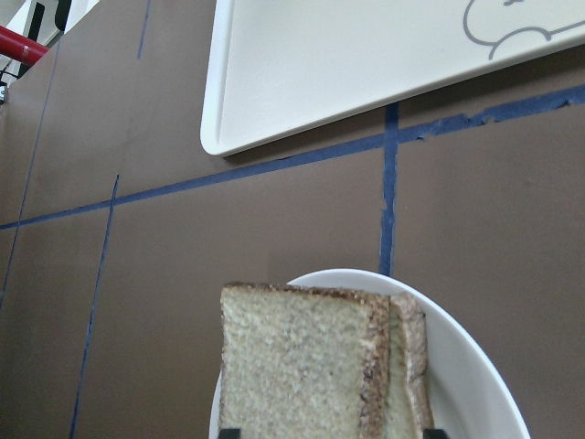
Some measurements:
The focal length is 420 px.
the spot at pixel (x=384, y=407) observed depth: 0.19 m
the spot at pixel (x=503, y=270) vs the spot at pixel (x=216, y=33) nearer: the spot at pixel (x=503, y=270)
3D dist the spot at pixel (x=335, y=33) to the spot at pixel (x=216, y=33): 0.16 m
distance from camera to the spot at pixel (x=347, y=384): 0.19 m
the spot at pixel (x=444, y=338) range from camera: 0.20 m
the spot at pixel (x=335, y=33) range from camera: 0.33 m
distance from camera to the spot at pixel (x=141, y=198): 0.50 m
